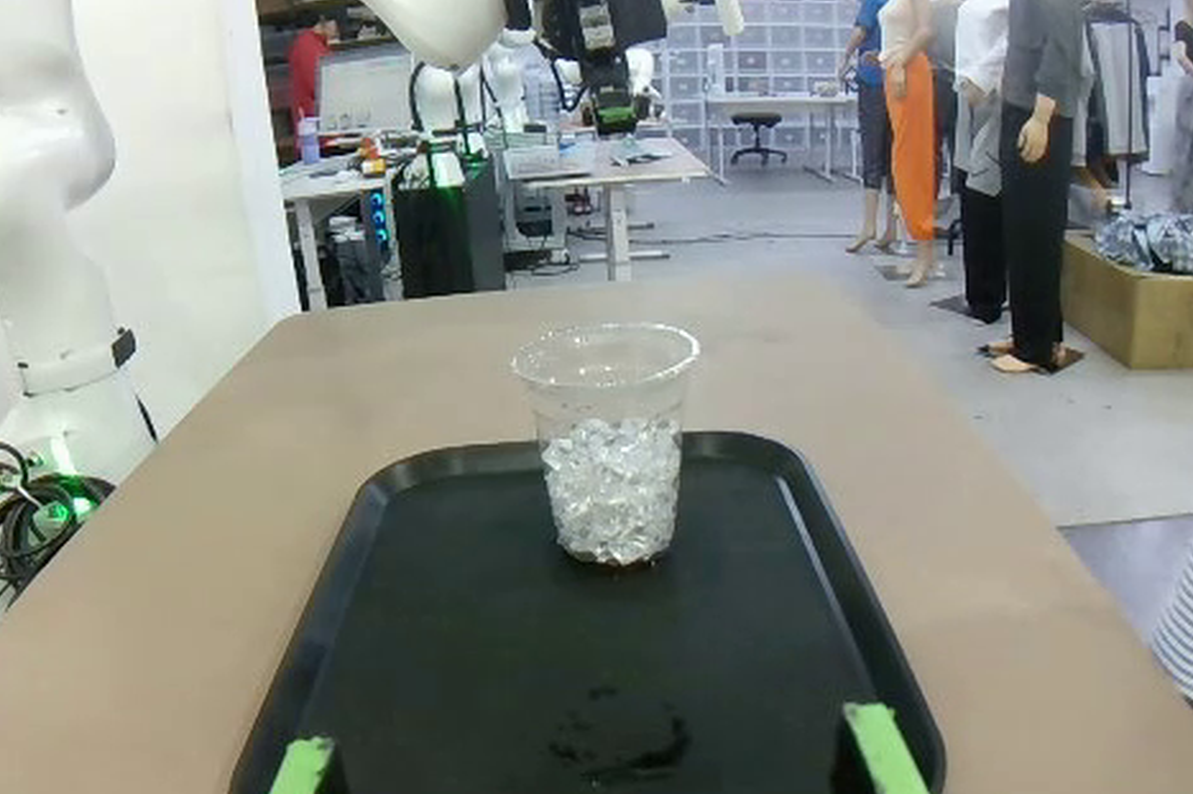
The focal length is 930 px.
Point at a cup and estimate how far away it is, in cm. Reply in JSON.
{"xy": [624, 386], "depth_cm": 39.8}
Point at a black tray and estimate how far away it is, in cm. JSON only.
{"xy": [555, 728], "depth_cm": 34.5}
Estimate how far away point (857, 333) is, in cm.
72.2
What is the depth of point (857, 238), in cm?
439.0
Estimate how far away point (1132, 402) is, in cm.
252.1
